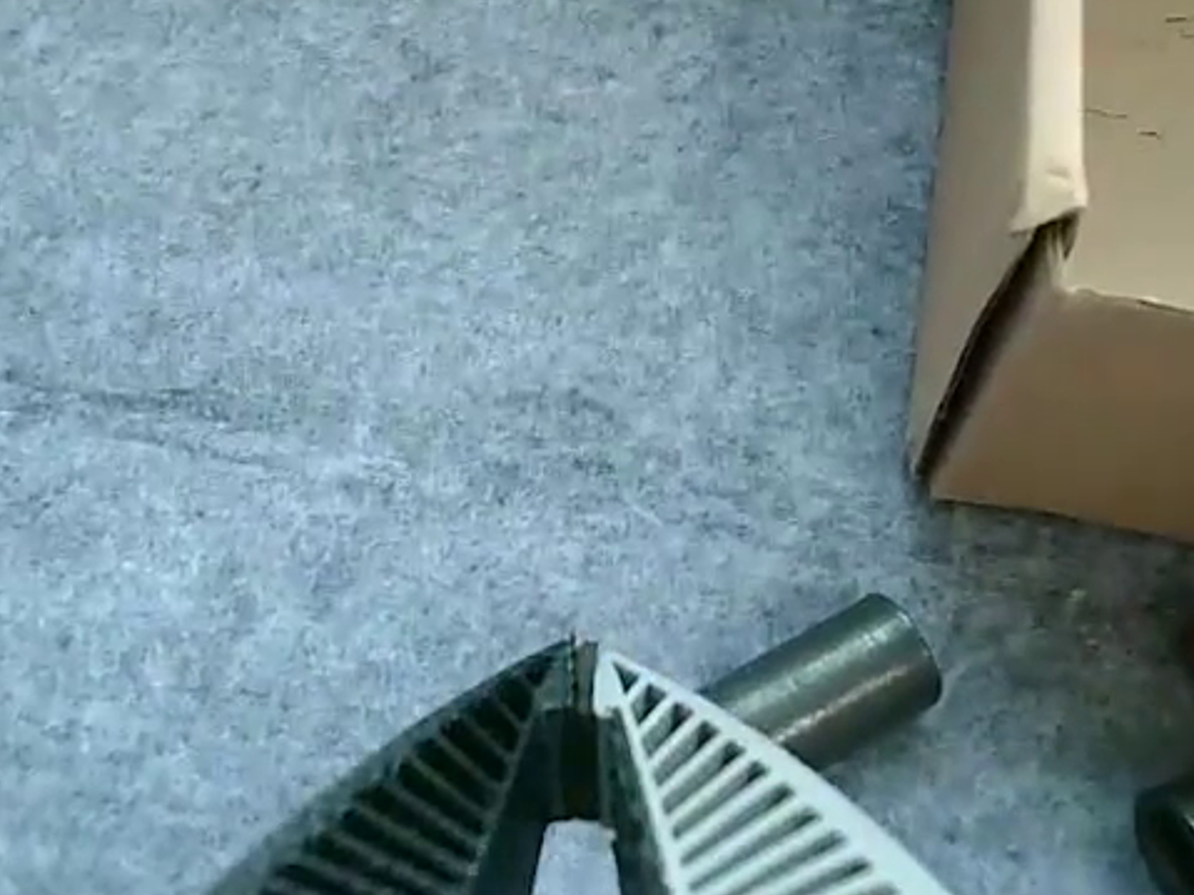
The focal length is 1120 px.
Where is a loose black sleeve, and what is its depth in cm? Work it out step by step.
Position in the image: (838, 674)
Edges: (796, 637), (858, 745)
Size in pixels = √((858 − 796)² + (745 − 637)²) = 125 px
Actual size ≈ 1.6 cm
Distance from the camera = focal length × actual size ÷ size in pixels = 1120 × 1.6 ÷ 125 = 14.3 cm
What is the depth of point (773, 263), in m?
0.193
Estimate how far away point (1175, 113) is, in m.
0.199
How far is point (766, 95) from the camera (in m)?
0.209
